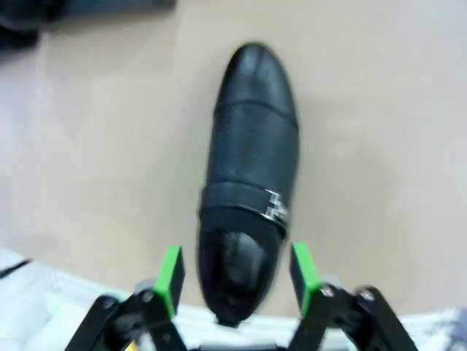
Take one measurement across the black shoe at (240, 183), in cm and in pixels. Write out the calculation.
Physical span ≈ 7.7 cm
Endpoints: (206, 179), (291, 191)
Span in the image = √((291 − 206)² + (191 − 179)²) = 86 px
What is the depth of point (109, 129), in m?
0.302
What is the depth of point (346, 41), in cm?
23.8
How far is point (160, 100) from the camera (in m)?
0.284
